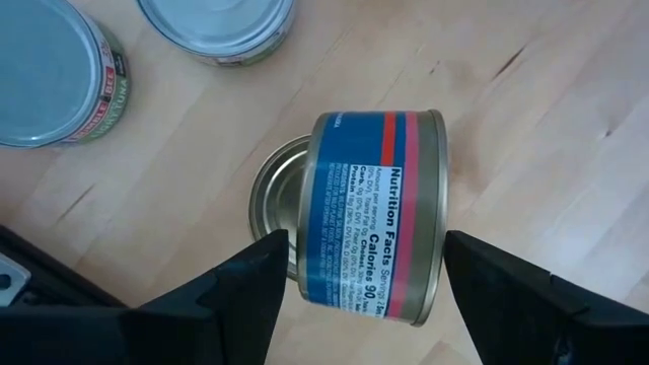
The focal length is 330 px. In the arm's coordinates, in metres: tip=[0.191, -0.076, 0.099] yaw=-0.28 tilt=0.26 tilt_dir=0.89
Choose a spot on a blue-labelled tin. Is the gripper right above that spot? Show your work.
Blue-labelled tin: at (370, 232)
Going straight down, the gripper lands at: (357, 242)
Gap right in the image ≈ 0.002 m
Gap up in the image ≈ 0.006 m
Image right, in the arm's axes = (cos(yaw), sin(yaw)) = (cos(-0.28), sin(-0.28)) = (0.961, -0.276)
Image up, in the arm's axes = (-sin(yaw), cos(yaw)) = (0.276, 0.961)
Move = gap right × image right + gap up × image up = 0.002 × (0.961, -0.276) + 0.006 × (0.276, 0.961) = (0.004, 0.005) m
Target = tip + move = (0.191, -0.076) + (0.004, 0.005) = (0.195, -0.071) m
Distance to move = √(0.004² + 0.005²) = 0.006 m
Lined up (within 0.02 m)? 0.006 < 0.02, so yes
